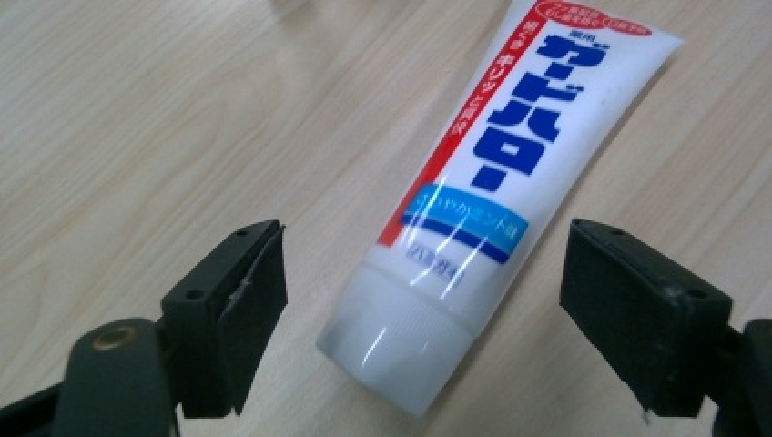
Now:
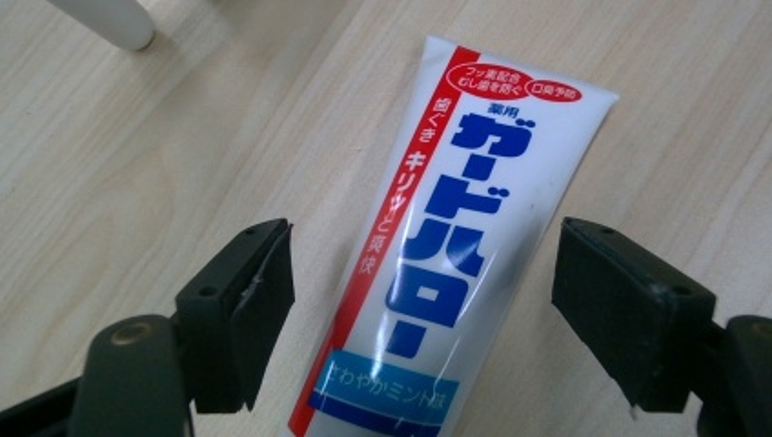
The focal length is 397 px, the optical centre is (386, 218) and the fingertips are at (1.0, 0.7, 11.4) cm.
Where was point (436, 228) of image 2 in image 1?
[519, 107]
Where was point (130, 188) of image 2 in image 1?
[245, 81]
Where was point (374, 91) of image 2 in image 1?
[464, 28]
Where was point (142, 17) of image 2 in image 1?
out of view
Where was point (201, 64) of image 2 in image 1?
out of view
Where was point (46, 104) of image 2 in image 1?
[187, 12]
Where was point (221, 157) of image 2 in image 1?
[327, 65]
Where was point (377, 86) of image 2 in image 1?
[469, 24]
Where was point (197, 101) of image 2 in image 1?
[314, 20]
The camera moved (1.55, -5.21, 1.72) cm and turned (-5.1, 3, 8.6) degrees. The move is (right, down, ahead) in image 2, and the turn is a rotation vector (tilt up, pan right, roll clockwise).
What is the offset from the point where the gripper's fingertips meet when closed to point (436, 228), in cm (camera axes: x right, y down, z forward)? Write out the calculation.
In image 1: (519, 107)
Lens distortion: small
Without the rotation = (519, 107) rotated by (5.1, -3, -8.6) degrees = (479, 52)
Parallax in y = 52 − 228 = -176 px
Pixels from centre = 52 − 218 = -166 px
Depth = (focal length × move down − pixels from centre × move ahead) ÷ parallax = (397 × (-5.21) − (-166) × 1.72) ÷ (-176) = (-2068.37 − (-285.52)) ÷ (-176) = -1782.85 ÷ (-176) = 10.1 cm
Right of the camera = (x − centre x) × depth ÷ focal length = (436 − 386) × 10.1 ÷ 397 = 1.3 cm
Down from the camera = (y − centre y) × depth ÷ focal length = (228 − 218) × 10.1 ÷ 397 = 0.3 cm
Offset = (right, down, depth) − fingertips = (1.3, 0.3, 10.1) − (1.0, 0.7, 11.4) = (0.3, -0.4, -1.3) cm
Is that point where the fingertips would close? yes
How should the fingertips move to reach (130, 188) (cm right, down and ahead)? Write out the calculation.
In image 1: (245, 81)
Lens distortion: small
Without the rotation = (245, 81) rotated by (5.1, -3, -8.6) degrees = (193, 63)
Parallax in y = 63 − 188 = -125 px
Pixels from centre = 63 − 218 = -155 px
Depth = (focal length × move down − pixels from centre × move ahead) ÷ parallax = (397 × (-5.21) − (-155) × 1.72) ÷ (-125) = (-2068.37 − (-266.6)) ÷ (-125) = -1801.77 ÷ (-125) = 14.4 cm
Right of the camera = (x − centre x) × depth ÷ focal length = (130 − 386) × 14.4 ÷ 397 = -9.3 cm
Down from the camera = (y − centre y) × depth ÷ focal length = (188 − 218) × 14.4 ÷ 397 = -1.1 cm
Offset = (right, down, depth) − fingertips = (-9.3, -1.1, 14.4) − (1.0, 0.7, 11.4) = (-10.3, -1.8, 3.0) cm
Is that point where the fingertips would close? no
